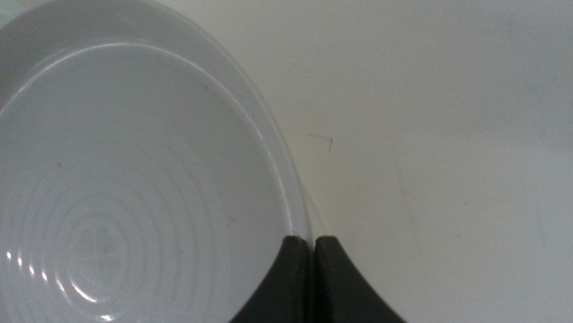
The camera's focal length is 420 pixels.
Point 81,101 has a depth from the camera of 7 inches.
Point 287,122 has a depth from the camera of 9 inches.
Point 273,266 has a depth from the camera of 4 inches.
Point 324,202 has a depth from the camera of 8 inches.
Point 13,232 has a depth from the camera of 7 inches.
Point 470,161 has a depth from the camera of 8 inches.
